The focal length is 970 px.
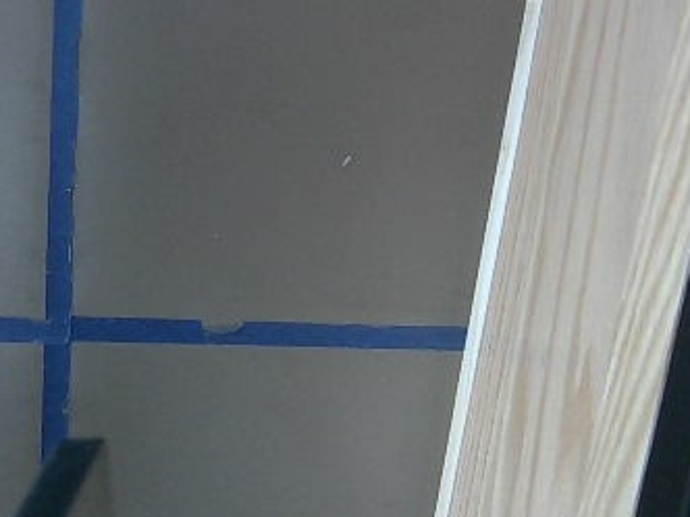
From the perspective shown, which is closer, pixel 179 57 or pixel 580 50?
pixel 580 50

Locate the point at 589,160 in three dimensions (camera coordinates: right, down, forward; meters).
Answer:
(0.075, -0.030, 0.299)

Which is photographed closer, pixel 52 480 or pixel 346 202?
pixel 52 480

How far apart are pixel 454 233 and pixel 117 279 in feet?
0.430

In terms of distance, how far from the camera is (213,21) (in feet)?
1.146

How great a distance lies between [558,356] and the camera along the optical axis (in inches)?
12.02

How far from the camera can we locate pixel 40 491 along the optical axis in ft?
0.417

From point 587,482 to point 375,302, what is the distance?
12.9 centimetres

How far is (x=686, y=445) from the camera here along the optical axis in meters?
0.128

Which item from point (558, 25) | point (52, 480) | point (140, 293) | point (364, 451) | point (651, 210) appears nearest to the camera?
point (52, 480)

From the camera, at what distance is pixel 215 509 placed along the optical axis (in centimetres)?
39.0

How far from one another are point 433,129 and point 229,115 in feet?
0.256

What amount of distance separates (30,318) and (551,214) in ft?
0.635

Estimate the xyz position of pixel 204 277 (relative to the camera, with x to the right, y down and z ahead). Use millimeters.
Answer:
(-53, 7, 369)

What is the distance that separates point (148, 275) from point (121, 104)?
0.211 feet

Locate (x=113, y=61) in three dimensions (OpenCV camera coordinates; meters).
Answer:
(-0.083, -0.071, 0.347)

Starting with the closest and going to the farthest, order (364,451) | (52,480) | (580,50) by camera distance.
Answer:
(52,480) < (580,50) < (364,451)

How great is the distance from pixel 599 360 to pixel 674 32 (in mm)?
92

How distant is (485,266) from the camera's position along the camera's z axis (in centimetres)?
38.3

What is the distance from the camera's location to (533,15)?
1.185 feet

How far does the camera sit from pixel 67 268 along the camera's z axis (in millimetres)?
360

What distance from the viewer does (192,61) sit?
351 millimetres

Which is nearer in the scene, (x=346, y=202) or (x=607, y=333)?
(x=607, y=333)
